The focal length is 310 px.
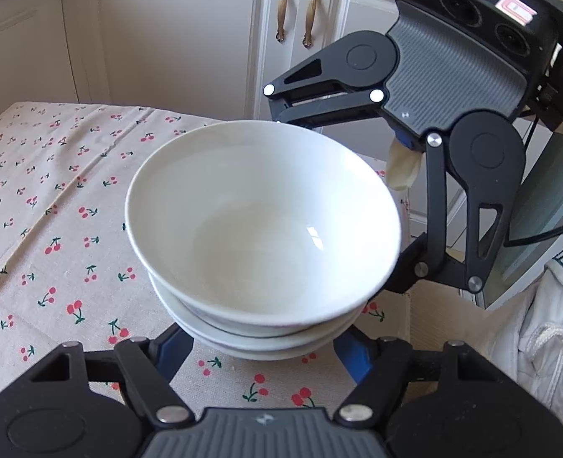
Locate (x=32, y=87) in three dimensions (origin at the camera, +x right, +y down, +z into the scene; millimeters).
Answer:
(-635, -386, 554)

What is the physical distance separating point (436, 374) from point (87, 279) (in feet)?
0.70

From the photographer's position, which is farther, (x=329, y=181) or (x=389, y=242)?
(x=329, y=181)

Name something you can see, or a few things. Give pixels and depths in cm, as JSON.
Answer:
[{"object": "cherry-print cloth", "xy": [38, 219], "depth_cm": 20.7}]

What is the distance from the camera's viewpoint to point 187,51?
62.6 cm

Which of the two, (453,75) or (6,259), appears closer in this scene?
(453,75)

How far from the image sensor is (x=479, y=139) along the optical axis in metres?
0.12

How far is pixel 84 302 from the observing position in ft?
0.57

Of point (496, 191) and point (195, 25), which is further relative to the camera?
point (195, 25)

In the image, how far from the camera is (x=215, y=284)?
13.8 cm

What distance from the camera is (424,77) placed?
0.14 meters

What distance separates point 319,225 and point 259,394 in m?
0.10

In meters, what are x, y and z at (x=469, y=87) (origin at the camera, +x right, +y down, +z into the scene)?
(0.094, -0.072, 0.123)

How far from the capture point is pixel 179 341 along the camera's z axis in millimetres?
111

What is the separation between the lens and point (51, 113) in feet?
1.07

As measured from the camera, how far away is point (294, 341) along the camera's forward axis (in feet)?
0.33

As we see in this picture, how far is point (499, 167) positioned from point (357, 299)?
97 millimetres

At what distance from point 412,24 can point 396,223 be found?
115 millimetres
